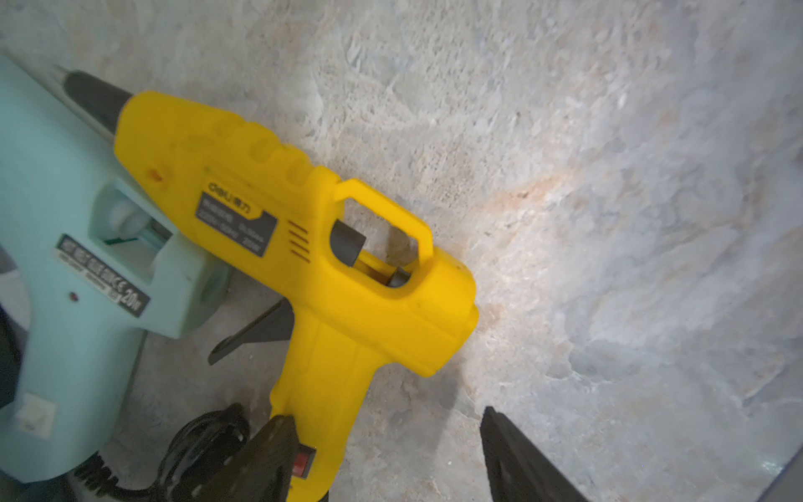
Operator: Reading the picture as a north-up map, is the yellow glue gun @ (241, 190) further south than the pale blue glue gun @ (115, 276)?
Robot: no
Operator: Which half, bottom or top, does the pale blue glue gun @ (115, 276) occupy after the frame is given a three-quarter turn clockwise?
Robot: bottom
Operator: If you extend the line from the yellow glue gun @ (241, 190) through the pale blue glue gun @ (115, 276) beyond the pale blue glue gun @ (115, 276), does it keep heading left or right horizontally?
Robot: left
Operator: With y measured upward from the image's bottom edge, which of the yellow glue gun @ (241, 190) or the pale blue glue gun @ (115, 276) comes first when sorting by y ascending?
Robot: the pale blue glue gun
